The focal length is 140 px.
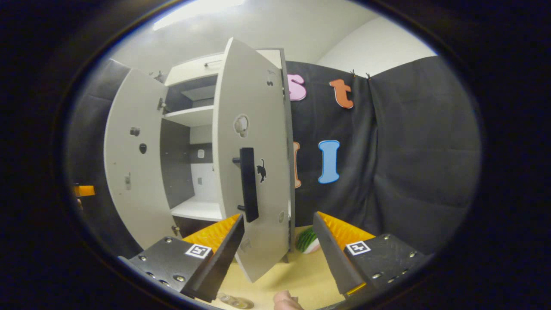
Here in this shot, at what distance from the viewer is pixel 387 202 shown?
715mm

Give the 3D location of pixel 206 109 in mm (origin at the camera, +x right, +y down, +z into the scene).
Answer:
(-247, -197, 416)

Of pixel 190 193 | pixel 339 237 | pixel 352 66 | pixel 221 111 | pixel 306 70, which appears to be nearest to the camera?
pixel 339 237

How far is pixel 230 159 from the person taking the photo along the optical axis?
0.775ft

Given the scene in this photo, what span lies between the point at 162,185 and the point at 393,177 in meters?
1.31

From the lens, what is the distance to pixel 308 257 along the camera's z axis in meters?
0.52

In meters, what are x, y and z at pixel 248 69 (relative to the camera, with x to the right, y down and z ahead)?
(-0.070, -0.254, 0.276)

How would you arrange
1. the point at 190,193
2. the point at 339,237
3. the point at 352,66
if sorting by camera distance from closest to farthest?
the point at 339,237
the point at 190,193
the point at 352,66

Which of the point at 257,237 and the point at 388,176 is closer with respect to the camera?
the point at 257,237

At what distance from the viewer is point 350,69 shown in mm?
845

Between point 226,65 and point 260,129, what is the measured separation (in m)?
0.19

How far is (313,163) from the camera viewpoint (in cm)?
83.3

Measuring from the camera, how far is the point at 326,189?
862 mm

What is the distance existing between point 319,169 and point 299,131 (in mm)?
302

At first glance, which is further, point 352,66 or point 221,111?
point 352,66

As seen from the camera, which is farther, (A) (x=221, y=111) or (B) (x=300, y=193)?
(B) (x=300, y=193)

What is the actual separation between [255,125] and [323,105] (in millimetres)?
704

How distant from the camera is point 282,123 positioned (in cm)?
41.3

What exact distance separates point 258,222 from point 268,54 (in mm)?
678

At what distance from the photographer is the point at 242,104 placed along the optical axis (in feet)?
0.87

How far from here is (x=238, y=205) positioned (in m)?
0.24

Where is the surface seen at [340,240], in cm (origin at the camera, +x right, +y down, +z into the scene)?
(5.1, 7.4, 8.2)

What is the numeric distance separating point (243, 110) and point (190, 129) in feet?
1.90
